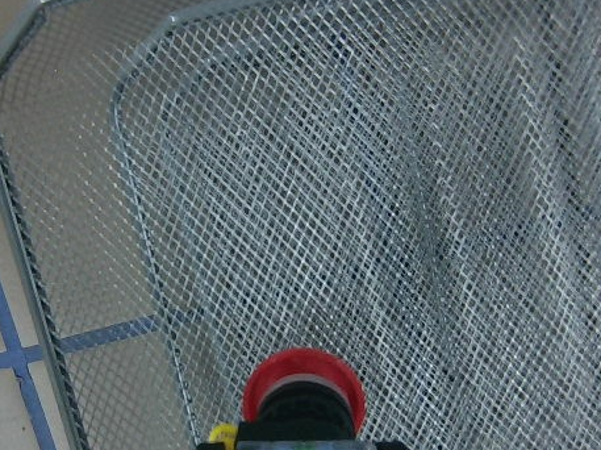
What is the distance between point [556, 95] and point [115, 350], measured point to point? Report lengths in meters. Number only. Answer: 0.285
What is the distance between point [572, 203] and point [420, 208], measured point to point? Report lengths in meters. Number only. Answer: 0.079
What is the distance between point [91, 357] and point [407, 141], measured point to point? Report lengths in meters. Number only. Answer: 0.225
What's the camera's distance to point [91, 357]? Report lengths in meters. Number only. Answer: 0.362
